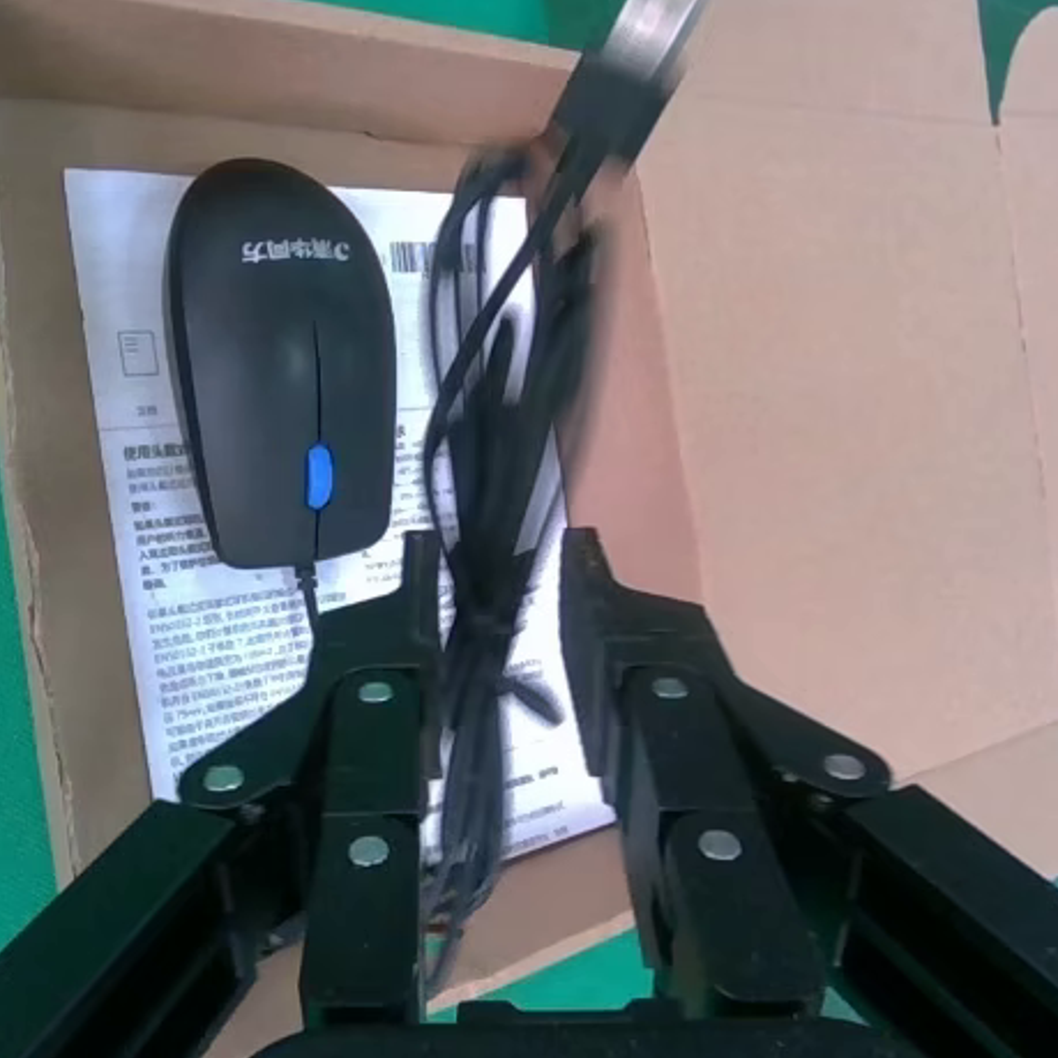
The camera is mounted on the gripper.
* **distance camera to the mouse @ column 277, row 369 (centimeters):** 24.1
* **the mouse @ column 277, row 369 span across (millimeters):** 55
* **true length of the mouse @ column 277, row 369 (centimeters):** 10.2
